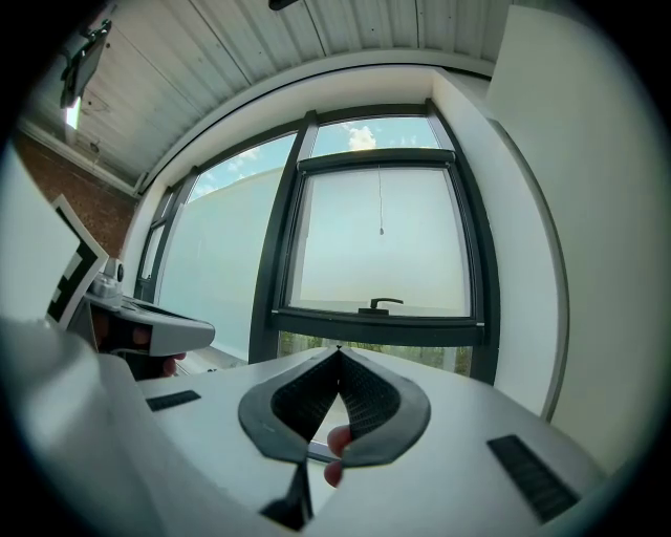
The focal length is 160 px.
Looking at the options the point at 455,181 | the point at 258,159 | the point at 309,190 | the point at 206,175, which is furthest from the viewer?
the point at 206,175

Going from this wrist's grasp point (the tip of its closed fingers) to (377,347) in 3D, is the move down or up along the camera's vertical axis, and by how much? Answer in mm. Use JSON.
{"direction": "down", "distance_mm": 282}

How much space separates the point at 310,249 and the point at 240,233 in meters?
0.51

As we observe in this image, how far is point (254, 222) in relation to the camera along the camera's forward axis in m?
0.87

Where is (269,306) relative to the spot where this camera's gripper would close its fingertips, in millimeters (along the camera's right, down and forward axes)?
(-285, 113, 528)

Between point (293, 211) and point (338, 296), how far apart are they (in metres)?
0.46

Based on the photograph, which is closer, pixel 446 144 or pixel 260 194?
pixel 446 144

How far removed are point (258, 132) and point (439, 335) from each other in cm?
195.2

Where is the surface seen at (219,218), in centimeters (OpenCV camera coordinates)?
(-88.8, -37.0, 99.3)

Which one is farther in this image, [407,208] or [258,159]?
[258,159]

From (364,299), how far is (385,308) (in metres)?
0.09

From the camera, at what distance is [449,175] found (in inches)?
24.74

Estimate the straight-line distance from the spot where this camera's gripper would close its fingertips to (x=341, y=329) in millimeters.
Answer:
498

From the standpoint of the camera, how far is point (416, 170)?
0.73 metres

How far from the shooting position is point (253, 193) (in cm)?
95.0

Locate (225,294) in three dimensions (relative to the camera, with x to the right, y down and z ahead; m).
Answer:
(-0.651, 0.151, 0.797)

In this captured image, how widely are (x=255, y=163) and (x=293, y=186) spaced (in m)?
0.68

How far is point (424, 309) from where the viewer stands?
0.57m

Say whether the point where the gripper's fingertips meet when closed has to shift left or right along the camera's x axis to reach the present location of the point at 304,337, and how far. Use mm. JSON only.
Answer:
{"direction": "left", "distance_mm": 137}

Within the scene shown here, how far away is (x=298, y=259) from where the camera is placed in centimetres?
75.0

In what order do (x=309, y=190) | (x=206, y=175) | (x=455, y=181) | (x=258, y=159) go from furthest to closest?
(x=206, y=175)
(x=258, y=159)
(x=309, y=190)
(x=455, y=181)

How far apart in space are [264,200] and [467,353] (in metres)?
1.32

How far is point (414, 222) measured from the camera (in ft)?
2.18

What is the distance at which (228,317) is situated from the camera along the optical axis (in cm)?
75.9

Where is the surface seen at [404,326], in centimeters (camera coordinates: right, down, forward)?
(23.4, 20.9, 52.0)

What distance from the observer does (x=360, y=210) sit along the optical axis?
2.436 ft

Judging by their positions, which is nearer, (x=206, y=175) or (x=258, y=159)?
(x=258, y=159)
